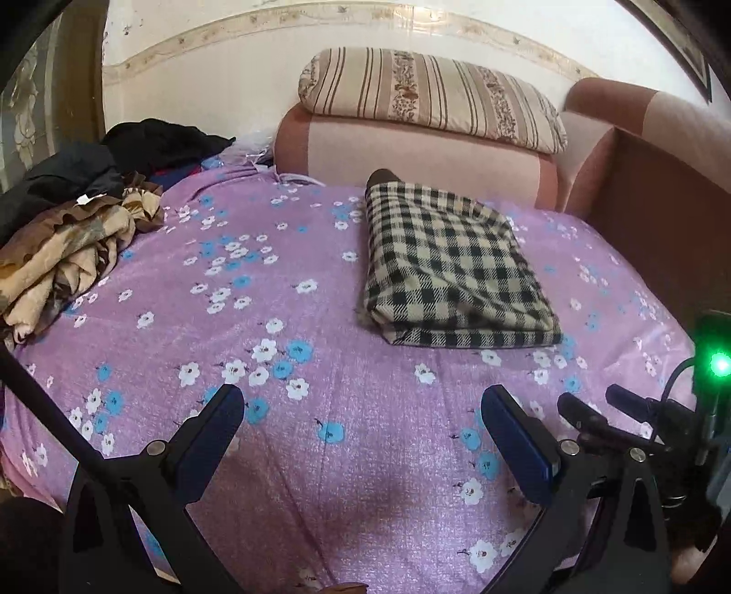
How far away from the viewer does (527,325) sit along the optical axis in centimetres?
25.7

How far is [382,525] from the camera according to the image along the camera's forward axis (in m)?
0.140

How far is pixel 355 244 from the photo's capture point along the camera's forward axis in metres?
0.407

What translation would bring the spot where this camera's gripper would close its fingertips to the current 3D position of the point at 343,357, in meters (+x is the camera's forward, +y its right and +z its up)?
(0.118, -0.018, -0.012)

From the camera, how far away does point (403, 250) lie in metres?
0.295

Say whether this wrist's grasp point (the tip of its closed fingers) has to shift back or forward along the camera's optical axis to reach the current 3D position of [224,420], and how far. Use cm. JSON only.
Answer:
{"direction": "back", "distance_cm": 4.3}

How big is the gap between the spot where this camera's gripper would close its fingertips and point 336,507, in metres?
0.099

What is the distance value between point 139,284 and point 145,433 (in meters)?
0.234

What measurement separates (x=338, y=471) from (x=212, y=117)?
3.646 feet

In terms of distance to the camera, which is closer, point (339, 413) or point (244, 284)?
point (339, 413)

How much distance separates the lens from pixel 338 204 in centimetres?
52.3

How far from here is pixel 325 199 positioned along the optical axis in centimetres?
54.0

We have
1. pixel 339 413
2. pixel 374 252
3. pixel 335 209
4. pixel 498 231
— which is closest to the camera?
pixel 339 413

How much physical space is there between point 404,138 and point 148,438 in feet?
2.385

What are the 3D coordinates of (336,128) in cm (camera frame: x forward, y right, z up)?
(58.5, -6.5, 43.2)

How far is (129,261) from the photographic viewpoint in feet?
1.107

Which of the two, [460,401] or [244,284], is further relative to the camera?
[244,284]

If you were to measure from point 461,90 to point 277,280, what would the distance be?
0.684m

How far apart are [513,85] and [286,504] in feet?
3.382

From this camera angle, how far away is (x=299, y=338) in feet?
0.858

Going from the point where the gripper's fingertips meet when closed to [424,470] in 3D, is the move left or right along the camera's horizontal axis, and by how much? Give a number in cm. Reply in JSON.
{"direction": "right", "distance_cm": 4.3}

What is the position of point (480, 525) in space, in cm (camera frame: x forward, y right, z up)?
(13.6, 8.0, -15.0)

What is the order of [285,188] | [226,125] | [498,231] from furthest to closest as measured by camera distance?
[226,125]
[285,188]
[498,231]

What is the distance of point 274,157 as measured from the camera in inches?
25.55

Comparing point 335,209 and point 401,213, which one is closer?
point 401,213

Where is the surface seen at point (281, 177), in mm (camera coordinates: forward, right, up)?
(642, -208, 325)

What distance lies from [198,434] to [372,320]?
227 mm
